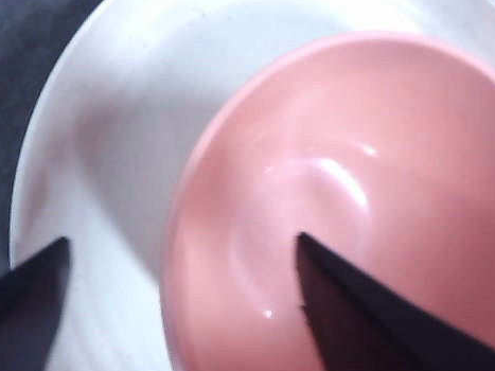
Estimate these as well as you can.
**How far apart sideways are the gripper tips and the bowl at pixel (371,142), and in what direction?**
Right 6.3 cm.

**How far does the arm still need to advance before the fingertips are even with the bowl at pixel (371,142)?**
Approximately 4.9 cm.

